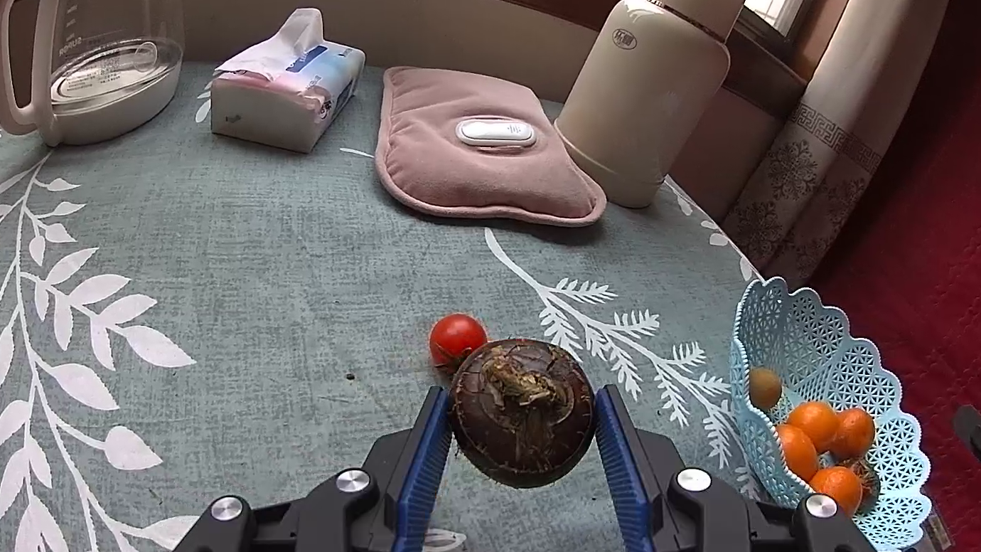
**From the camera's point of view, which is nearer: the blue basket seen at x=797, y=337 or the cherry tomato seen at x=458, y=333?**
cherry tomato

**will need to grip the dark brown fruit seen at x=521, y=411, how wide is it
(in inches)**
1.5

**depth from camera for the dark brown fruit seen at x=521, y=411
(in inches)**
4.2

